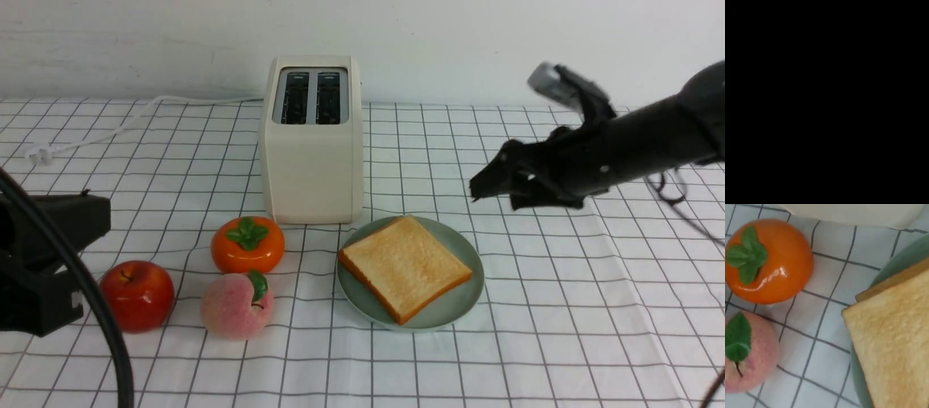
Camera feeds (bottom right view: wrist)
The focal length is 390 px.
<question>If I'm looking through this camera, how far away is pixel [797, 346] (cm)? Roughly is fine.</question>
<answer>39 cm</answer>
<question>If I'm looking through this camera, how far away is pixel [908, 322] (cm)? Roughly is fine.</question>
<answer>25 cm</answer>
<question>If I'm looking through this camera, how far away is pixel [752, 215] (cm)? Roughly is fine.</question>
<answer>46 cm</answer>
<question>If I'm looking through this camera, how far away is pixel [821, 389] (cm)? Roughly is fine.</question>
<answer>36 cm</answer>
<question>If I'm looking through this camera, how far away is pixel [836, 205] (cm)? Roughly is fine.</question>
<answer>27 cm</answer>
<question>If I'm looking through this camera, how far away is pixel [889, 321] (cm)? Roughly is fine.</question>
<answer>26 cm</answer>
